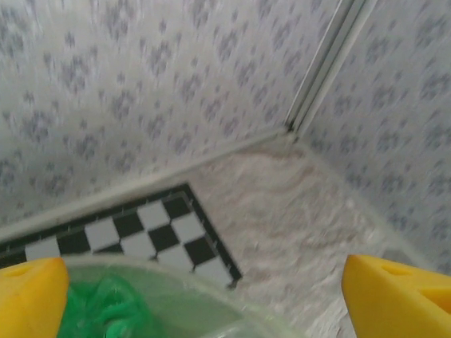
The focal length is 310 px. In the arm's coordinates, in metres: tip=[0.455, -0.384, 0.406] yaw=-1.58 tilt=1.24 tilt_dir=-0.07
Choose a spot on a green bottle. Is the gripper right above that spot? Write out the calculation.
Green bottle: at (104, 312)
Going straight down, the gripper lands: below the image
Gap right in the image ≈ -0.037 m
Gap up in the image ≈ 0.016 m
Image right, in the arm's axes = (cos(yaw), sin(yaw)) = (cos(-1.58), sin(-1.58)) = (-0.009, -1.000)
Image up, in the arm's axes = (-sin(yaw), cos(yaw)) = (1.000, -0.009)
Move = gap right × image right + gap up × image up = -0.037 × (-0.009, -1.000) + 0.016 × (1.000, -0.009) = (0.016, 0.037) m
Target = tip + move = (0.455, -0.384) + (0.016, 0.037) = (0.471, -0.347) m
Length of the move = √(0.016² + 0.037²) = 0.040 m
Lined up (within 0.02 m)? 0.040 ≥ 0.02, so no
